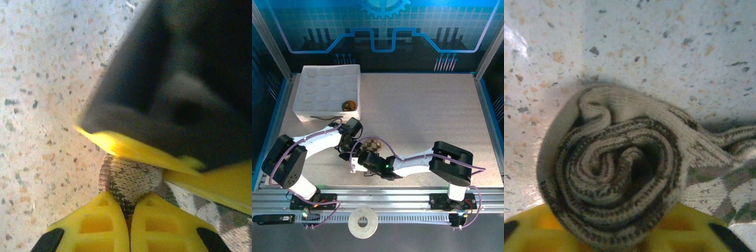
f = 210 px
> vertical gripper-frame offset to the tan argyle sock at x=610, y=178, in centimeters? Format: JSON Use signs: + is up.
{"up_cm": 2.3}
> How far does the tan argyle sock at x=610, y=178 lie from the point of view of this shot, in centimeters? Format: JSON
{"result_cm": 7.2}
